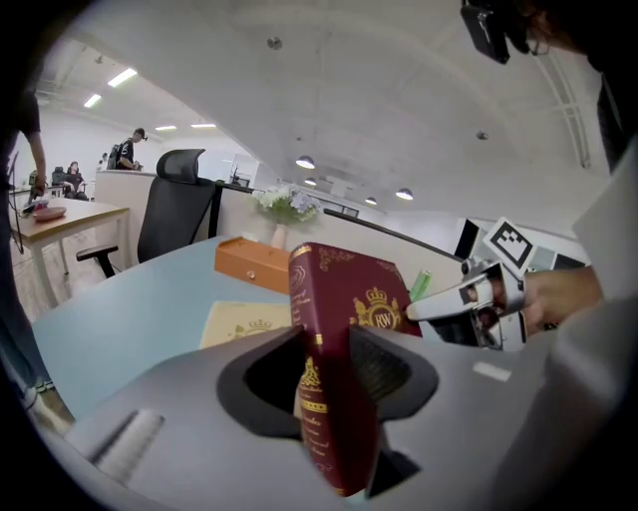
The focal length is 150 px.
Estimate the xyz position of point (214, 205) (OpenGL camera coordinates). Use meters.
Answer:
(-0.555, 0.247, -0.664)

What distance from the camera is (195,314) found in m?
0.22

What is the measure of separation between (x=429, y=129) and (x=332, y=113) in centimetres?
217.4

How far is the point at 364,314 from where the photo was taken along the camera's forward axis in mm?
124

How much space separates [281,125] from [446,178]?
15.423 ft

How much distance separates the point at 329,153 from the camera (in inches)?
177.59

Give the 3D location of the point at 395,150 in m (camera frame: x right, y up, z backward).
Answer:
(2.009, 2.798, -3.385)

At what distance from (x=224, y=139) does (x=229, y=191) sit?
4.95m

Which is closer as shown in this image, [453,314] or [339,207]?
[453,314]

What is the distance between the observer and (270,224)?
0.70m

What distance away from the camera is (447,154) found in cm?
261.0

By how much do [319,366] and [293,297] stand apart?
58 millimetres

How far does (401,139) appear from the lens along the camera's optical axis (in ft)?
9.51

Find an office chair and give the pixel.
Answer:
(177,205)

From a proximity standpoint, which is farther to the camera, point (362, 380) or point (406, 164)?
point (406, 164)

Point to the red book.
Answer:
(354, 290)

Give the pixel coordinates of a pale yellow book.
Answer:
(243, 322)

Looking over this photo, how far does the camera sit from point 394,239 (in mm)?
770

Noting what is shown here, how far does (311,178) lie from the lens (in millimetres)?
6065

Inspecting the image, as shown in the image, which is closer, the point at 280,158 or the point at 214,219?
the point at 214,219
